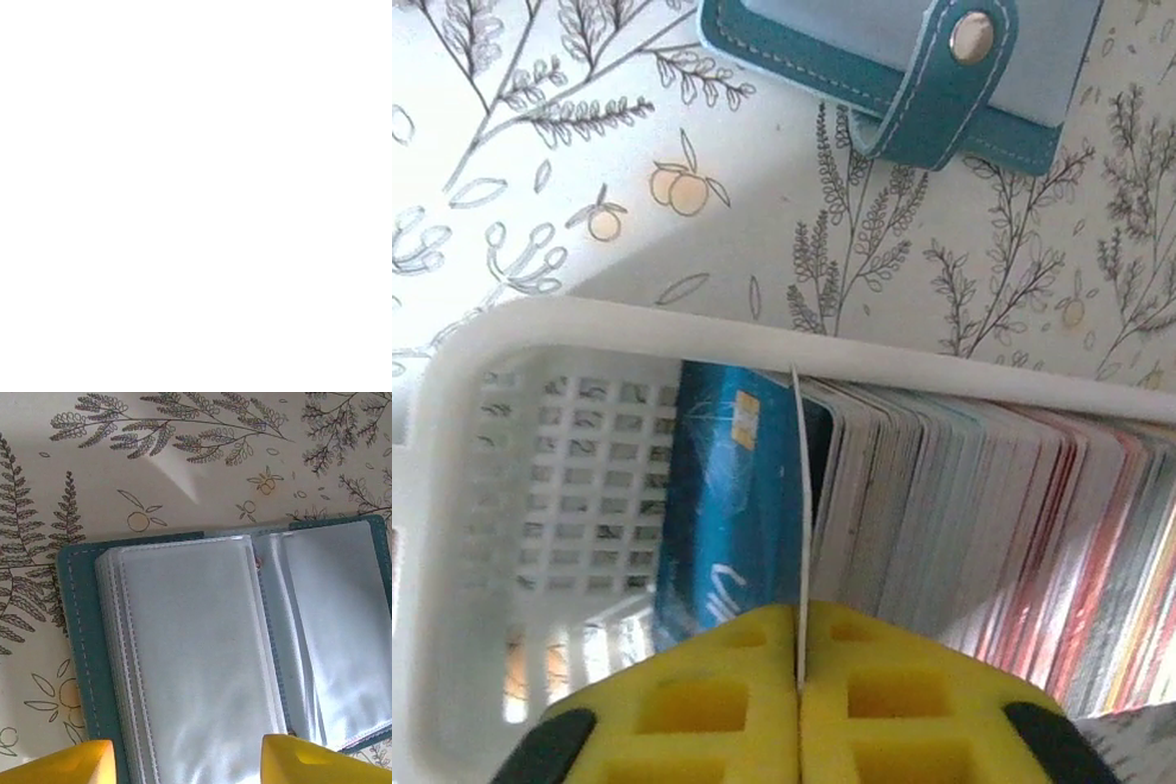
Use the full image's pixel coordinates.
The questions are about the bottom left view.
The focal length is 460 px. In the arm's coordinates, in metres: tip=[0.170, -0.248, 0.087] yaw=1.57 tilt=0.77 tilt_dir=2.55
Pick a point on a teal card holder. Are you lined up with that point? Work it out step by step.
Teal card holder: at (77, 662)
Where the gripper would land if it went straight down: (91, 725)
Gap right in the picture ~ -0.005 m
Gap up in the picture ~ 0.021 m
Picture right, in the arm's axes = (cos(yaw), sin(yaw)) = (cos(1.57), sin(1.57)) = (0.001, 1.000)
Picture up, in the arm's axes = (-sin(yaw), cos(yaw)) = (-1.000, 0.001)
Move = gap right * picture right + gap up * picture up = -0.005 * (0.001, 1.000) + 0.021 * (-1.000, 0.001) = (-0.021, -0.005) m
Target = tip + move = (0.170, -0.248) + (-0.021, -0.005) = (0.149, -0.253) m
Length of the move = sqrt((-0.021)**2 + (-0.005)**2) = 0.022 m
Lined up (within 0.02 m)? 0.022 >= 0.02, so no
